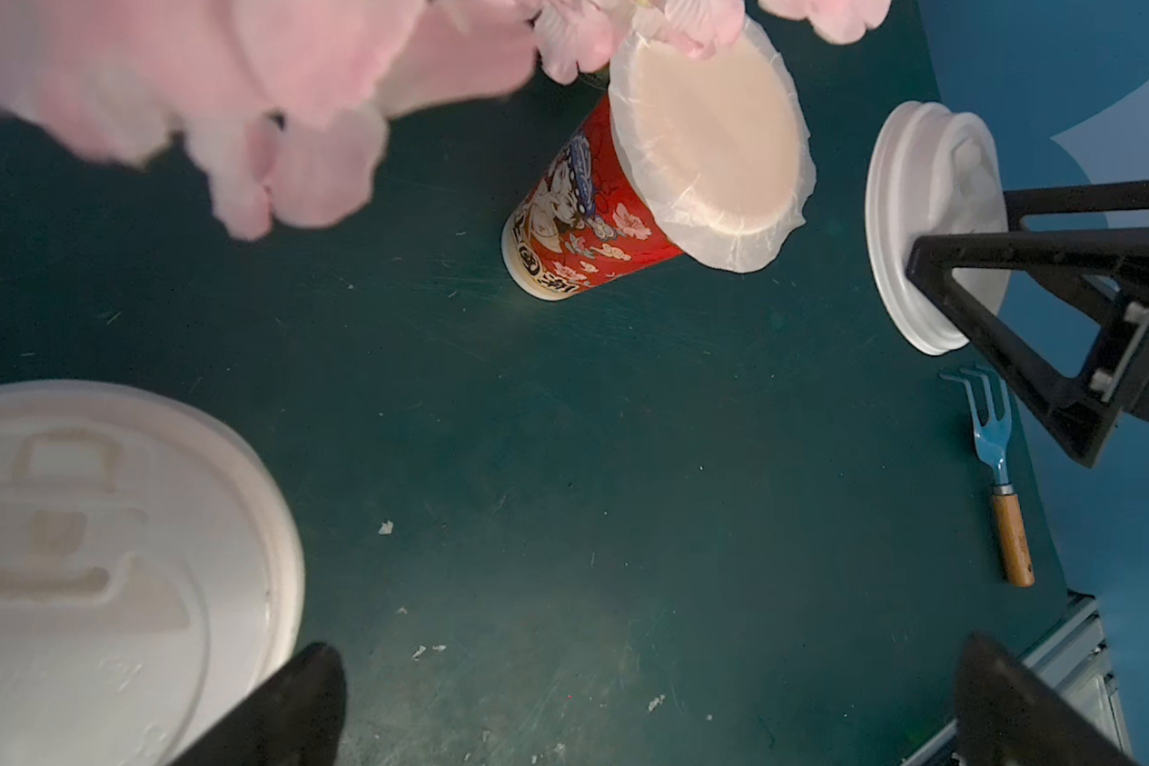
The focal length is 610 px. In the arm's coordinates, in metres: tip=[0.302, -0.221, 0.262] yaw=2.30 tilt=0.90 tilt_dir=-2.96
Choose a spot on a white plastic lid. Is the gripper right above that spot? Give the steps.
White plastic lid: pixel (22, 591)
Spot straight below the gripper: (368, 527)
Offset right in the image ≈ -0.089 m
Offset up in the image ≈ 0.004 m
Image right, in the arm's axes = (cos(yaw), sin(yaw)) = (cos(2.30), sin(2.30)) = (-0.666, 0.746)
Image up, in the arm's axes = (-sin(yaw), cos(yaw)) = (-0.746, -0.666)
Move = offset right × image right + offset up × image up = -0.089 × (-0.666, 0.746) + 0.004 × (-0.746, -0.666) = (0.056, -0.069) m
Target = tip + move = (0.302, -0.221) + (0.056, -0.069) = (0.358, -0.290) m
Distance to move = √(0.056² + (-0.069)²) = 0.089 m
Lined up (within 0.02 m)? 0.089 ≥ 0.02, so no
